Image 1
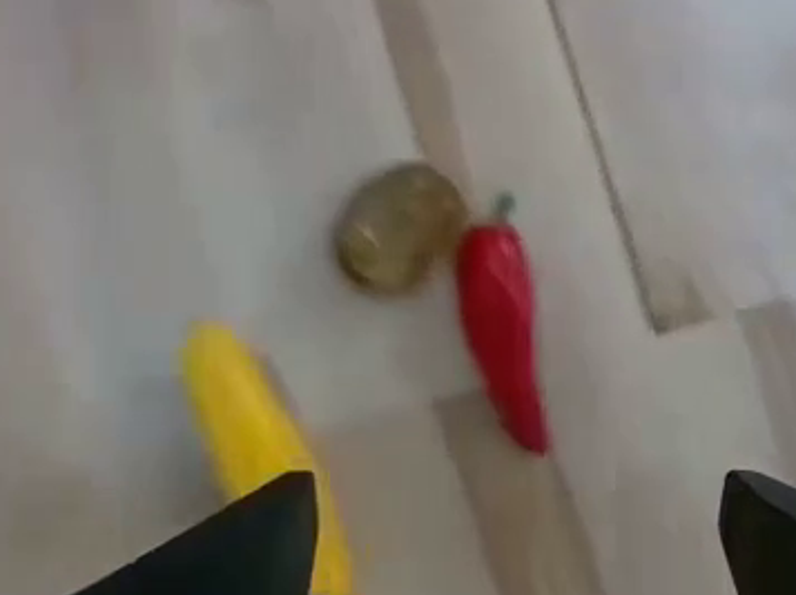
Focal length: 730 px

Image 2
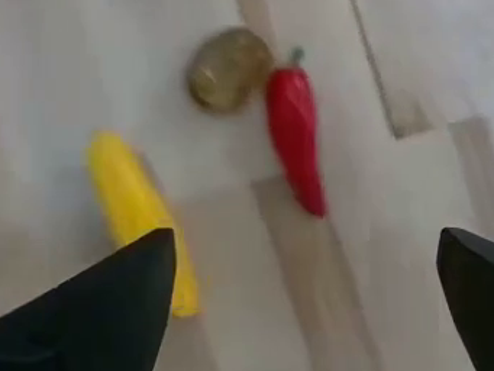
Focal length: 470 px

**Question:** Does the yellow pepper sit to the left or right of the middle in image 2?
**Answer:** Left.

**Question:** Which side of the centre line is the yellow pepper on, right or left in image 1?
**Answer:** Left.

